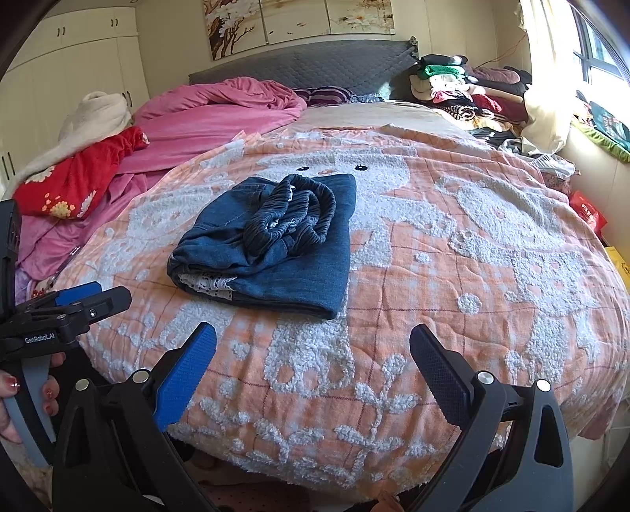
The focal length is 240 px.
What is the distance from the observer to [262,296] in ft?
0.661

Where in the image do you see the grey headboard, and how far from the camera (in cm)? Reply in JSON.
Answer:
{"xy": [307, 67], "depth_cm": 160.6}

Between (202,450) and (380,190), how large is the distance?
1.399ft

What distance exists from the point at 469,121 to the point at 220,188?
5.390 feet

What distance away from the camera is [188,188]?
1.527 feet

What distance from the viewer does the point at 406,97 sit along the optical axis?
1.626 meters

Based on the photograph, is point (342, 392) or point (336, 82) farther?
point (336, 82)

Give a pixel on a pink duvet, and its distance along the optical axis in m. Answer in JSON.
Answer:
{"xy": [220, 114], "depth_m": 0.729}

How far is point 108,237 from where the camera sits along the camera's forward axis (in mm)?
400

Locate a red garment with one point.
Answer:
(75,177)

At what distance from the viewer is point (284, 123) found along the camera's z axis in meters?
1.015

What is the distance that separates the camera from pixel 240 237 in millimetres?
221

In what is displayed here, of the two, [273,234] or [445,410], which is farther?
[273,234]

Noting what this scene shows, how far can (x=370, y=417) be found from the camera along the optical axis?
0.142 meters

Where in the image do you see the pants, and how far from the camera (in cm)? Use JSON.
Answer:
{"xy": [275, 244], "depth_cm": 21.7}

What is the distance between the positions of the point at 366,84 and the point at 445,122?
115.4cm

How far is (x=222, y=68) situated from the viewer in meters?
1.682

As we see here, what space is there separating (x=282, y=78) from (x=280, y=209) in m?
2.129

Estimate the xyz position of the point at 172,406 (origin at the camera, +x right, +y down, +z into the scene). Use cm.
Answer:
(-4.9, 5.1, 6.2)

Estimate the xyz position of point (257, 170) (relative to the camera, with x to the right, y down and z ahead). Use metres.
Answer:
(-0.123, -0.196, 0.504)

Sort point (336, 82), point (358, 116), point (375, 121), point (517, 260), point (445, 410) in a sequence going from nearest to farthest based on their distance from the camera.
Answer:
point (445, 410)
point (517, 260)
point (375, 121)
point (358, 116)
point (336, 82)
